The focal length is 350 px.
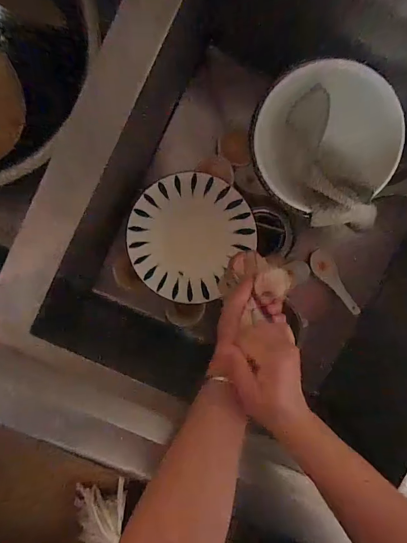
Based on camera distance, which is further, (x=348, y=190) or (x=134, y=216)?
(x=134, y=216)

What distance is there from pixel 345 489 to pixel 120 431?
223 mm

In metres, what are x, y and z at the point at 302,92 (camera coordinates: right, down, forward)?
(0.122, -0.222, 0.439)

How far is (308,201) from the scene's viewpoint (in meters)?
0.46

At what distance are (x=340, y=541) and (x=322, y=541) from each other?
0.050 feet

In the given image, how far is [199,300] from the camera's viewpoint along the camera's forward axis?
0.54 meters

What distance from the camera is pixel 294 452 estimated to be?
0.35m

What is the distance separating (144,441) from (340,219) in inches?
13.83

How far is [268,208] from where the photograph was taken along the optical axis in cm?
59.6

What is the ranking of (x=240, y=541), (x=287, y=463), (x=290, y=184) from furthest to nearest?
(x=290, y=184) > (x=287, y=463) > (x=240, y=541)

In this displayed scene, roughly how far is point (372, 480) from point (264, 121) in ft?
1.34

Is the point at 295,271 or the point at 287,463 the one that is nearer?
the point at 287,463

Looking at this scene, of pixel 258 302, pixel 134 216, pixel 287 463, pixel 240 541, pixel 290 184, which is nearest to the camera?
pixel 240 541

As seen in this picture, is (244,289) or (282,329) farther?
(244,289)

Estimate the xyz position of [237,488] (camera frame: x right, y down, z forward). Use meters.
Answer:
(0.032, 0.203, 0.329)

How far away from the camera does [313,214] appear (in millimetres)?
465

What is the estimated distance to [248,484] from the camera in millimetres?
332

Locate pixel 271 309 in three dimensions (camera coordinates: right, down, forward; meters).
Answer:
(0.080, 0.044, 0.418)

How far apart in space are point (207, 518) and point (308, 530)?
0.294 feet

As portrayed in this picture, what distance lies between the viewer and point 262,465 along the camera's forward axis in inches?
13.45

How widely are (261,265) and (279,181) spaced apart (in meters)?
0.11

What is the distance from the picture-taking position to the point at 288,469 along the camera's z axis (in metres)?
0.34

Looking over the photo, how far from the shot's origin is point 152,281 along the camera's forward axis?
21.11 inches
